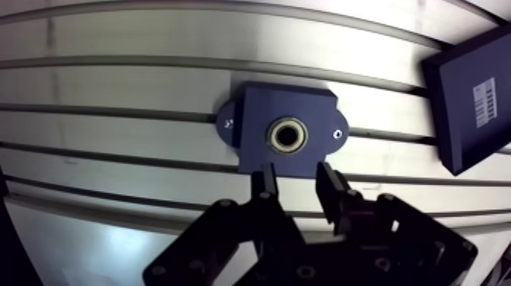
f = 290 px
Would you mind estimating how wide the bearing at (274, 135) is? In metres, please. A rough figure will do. 0.03 m
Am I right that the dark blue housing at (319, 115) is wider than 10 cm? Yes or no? no
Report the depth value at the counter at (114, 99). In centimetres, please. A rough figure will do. 25 cm
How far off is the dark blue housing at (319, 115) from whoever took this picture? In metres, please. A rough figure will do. 0.23 m
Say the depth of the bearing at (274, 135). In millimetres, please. 237 mm
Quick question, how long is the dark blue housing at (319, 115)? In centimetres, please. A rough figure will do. 12 cm
